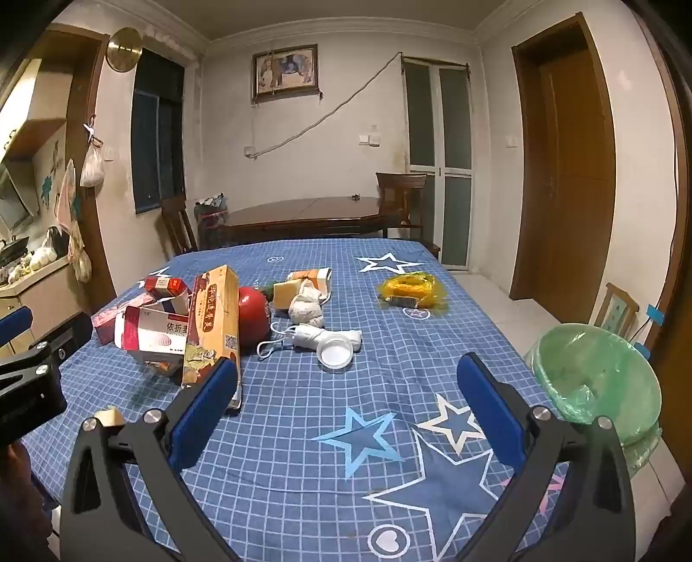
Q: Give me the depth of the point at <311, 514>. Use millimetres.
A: 125 millimetres.
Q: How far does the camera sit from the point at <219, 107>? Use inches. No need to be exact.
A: 69 inches.
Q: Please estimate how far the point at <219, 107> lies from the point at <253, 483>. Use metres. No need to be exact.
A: 2.61 metres.
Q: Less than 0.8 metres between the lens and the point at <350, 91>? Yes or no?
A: No.
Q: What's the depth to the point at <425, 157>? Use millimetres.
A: 1998 millimetres.
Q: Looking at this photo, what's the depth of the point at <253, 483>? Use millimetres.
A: 145 millimetres.
